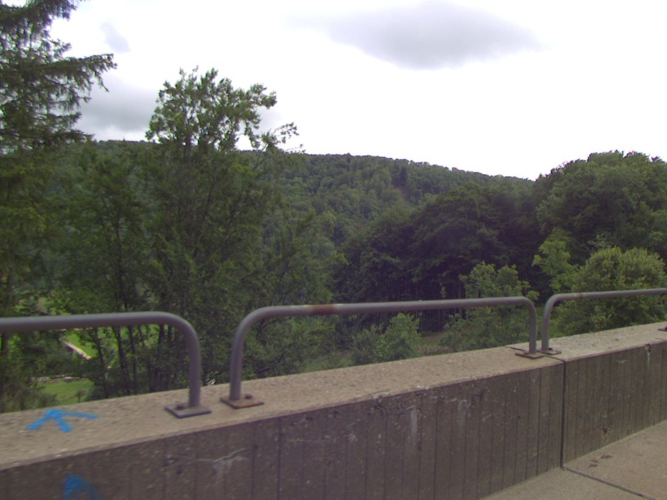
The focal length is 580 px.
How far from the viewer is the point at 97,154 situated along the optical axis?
22614 mm

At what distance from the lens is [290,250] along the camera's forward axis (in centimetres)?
2318

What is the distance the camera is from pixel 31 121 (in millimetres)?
17866

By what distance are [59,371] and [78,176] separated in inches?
265

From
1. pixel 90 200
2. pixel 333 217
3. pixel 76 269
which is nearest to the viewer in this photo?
pixel 76 269

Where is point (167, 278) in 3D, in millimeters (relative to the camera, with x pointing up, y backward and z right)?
(-894, -18850, -5352)

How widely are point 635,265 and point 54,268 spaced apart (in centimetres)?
4964

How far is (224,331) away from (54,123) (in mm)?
8872

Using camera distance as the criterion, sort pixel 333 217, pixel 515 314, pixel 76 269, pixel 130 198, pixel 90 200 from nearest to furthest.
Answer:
pixel 76 269
pixel 90 200
pixel 130 198
pixel 333 217
pixel 515 314

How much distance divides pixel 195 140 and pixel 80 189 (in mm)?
4871

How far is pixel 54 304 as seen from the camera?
55.1 feet

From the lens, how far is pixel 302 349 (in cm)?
2052

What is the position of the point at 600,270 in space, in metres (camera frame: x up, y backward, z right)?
(-1.98, -58.21, 26.81)

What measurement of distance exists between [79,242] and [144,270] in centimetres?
377

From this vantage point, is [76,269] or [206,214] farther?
[206,214]

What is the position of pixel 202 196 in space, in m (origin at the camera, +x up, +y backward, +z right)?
(2.15, -24.55, -5.49)

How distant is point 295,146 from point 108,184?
22.9 ft

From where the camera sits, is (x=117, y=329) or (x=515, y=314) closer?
(x=117, y=329)

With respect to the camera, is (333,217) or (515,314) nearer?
(333,217)

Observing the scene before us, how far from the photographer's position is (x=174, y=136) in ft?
66.5

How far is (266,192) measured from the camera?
864 inches

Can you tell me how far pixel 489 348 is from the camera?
37.1 metres

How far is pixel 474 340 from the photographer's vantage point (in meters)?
36.8
